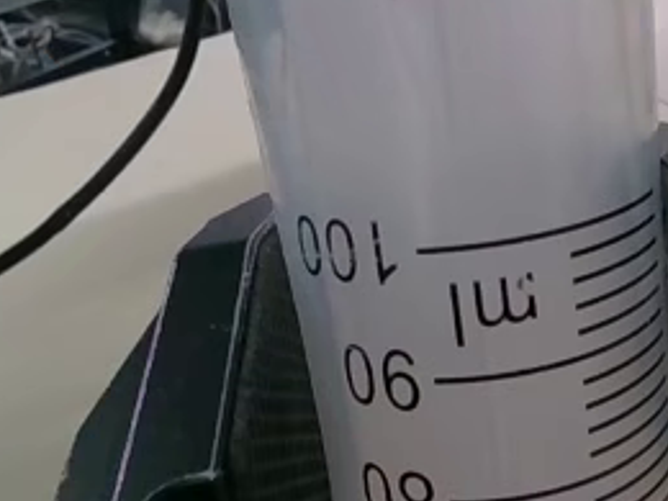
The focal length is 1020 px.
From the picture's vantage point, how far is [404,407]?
0.257ft

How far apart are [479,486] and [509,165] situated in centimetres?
2.5

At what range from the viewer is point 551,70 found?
7.1 centimetres

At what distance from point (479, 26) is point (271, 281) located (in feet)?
0.087

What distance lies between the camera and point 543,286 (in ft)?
0.244

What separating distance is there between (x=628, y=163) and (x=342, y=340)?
26 mm

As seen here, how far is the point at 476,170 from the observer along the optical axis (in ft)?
0.236

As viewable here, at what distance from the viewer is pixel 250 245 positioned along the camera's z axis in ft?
0.278

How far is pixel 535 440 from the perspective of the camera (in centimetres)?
7.8

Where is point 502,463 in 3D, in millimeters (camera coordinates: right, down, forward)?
(13, 16, 78)

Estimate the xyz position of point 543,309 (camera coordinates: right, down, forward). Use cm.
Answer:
(1.5, 0.4, 7.5)

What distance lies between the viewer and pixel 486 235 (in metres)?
0.073

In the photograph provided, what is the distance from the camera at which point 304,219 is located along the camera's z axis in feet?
0.257

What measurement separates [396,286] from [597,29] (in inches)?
0.94

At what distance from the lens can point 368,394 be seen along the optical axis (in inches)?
3.13

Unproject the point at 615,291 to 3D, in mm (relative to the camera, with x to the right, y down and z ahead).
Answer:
(21, 3, 77)
